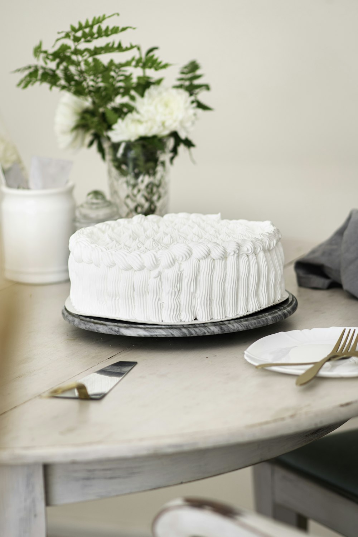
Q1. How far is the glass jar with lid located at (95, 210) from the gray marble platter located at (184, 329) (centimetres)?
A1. 46.0 cm

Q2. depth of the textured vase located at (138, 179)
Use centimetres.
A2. 160.0 cm

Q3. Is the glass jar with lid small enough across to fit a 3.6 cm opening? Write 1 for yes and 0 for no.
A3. 0

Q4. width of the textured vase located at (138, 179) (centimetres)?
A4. 11.9 cm

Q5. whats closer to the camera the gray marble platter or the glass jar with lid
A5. the gray marble platter

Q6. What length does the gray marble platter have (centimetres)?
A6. 28.9 cm

